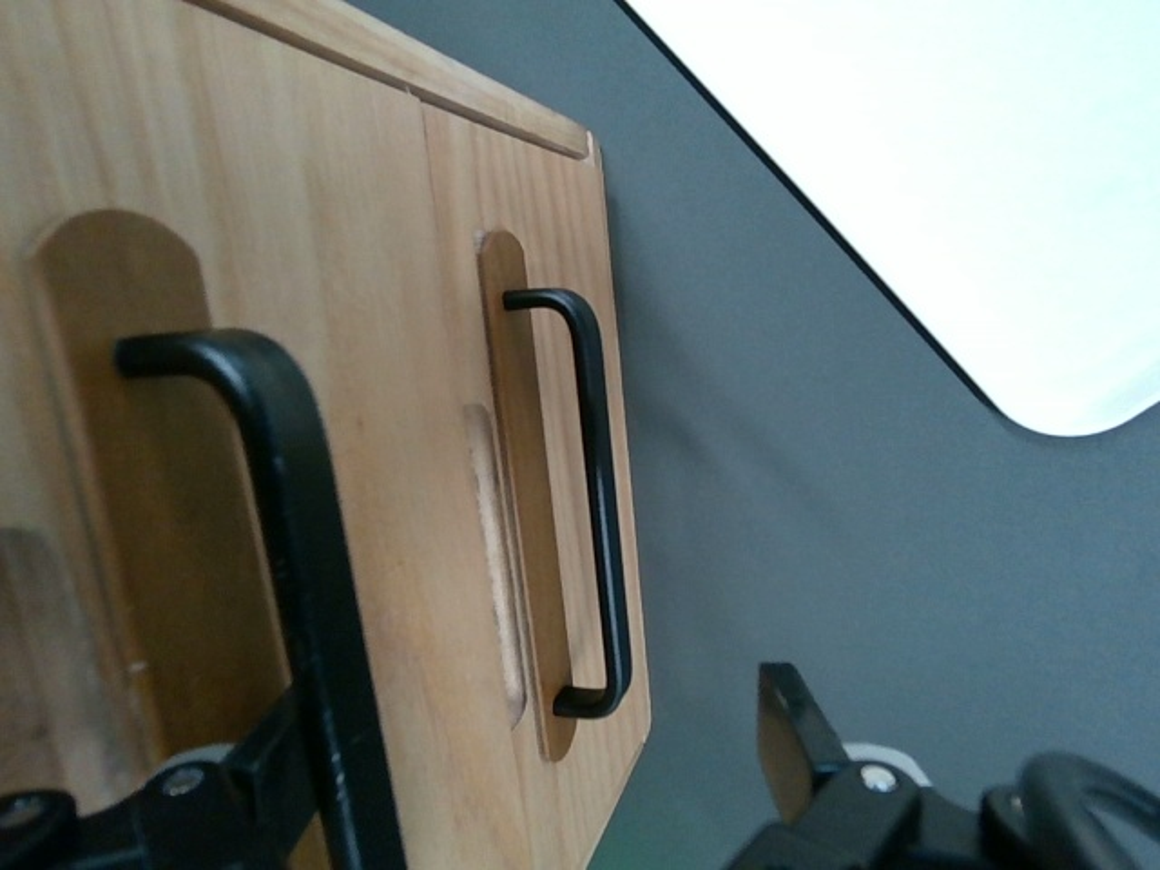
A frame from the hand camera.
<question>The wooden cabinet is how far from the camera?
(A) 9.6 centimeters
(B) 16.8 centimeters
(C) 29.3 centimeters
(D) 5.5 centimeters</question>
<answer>B</answer>
